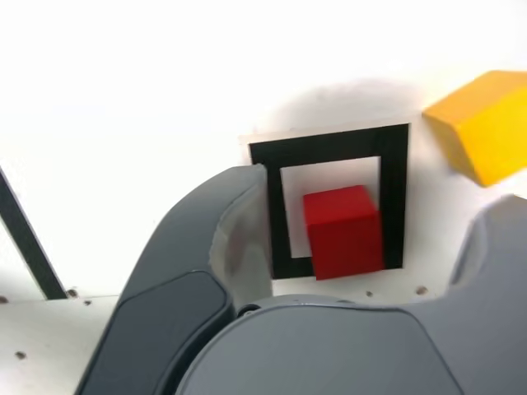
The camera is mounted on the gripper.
Q: How wide should I open the fingers to get around the red cube @ column 344, row 230, in inches?
A: approximately 1.6 inches
Q: What's the z-distance of the red cube @ column 344, row 230 from the camera, in inches?
A: approximately 7.0 inches
Q: Which is farther away in this picture, the straight black strip or the yellow cube @ column 489, row 124?
A: the straight black strip
